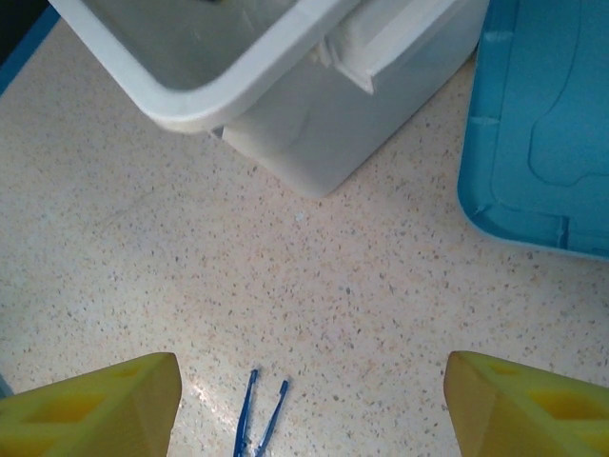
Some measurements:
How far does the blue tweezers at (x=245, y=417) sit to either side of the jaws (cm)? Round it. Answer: Probably 5 cm to the left.
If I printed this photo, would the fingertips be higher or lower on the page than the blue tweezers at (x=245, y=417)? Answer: The fingertips are higher in the photo.
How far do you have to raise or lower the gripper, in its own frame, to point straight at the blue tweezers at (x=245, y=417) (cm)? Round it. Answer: Go 17 cm down.
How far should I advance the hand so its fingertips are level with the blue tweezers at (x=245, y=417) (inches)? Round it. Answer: That'd be 4 in.
